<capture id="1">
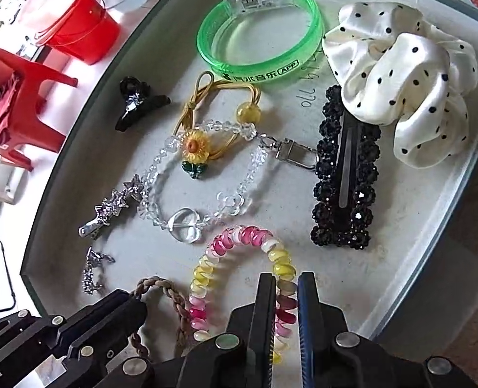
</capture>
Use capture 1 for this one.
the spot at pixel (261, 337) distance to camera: 7.8cm.
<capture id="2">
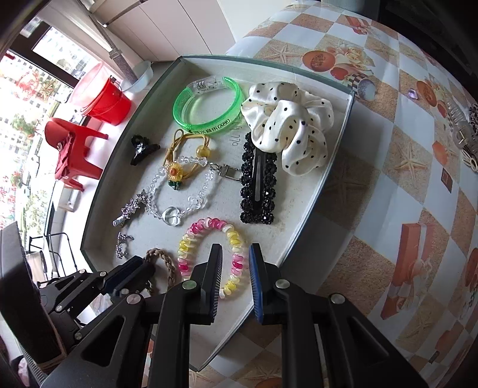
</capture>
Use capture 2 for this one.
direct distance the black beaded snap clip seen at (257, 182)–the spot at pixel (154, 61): 160.9cm.
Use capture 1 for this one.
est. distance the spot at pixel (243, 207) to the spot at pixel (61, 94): 157.4cm.
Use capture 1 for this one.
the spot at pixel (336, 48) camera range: 12.3cm.
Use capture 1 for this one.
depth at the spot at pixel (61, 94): 130.4cm.
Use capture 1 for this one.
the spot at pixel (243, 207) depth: 15.4cm.
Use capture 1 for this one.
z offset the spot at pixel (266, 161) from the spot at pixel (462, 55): 5.4cm.
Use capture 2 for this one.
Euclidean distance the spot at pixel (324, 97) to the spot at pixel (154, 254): 23.2cm.
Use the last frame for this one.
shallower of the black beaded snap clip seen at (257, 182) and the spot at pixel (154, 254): The black beaded snap clip seen at (257, 182).
